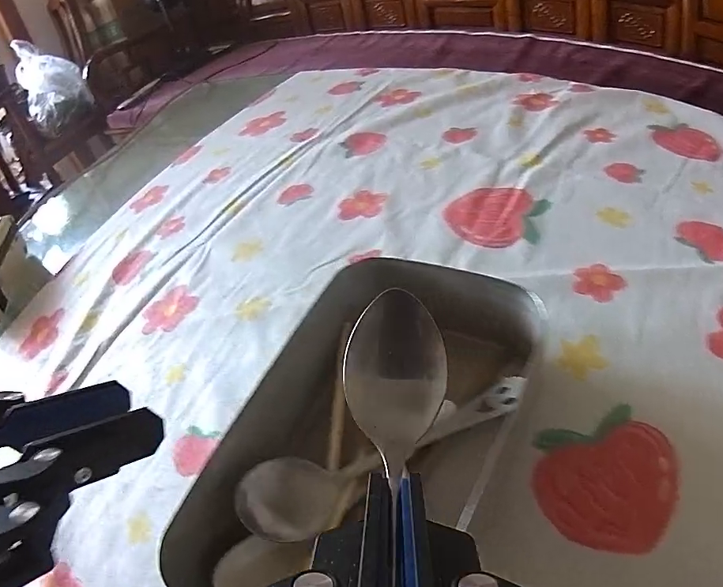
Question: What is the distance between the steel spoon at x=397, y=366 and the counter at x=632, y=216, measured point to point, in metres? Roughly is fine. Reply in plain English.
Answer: Around 0.29m, point to point.

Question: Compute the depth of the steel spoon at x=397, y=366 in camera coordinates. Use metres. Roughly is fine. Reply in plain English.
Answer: Around 0.15m.

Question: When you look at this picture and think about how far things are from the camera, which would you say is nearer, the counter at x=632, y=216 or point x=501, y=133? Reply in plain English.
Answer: Looks like the counter at x=632, y=216.

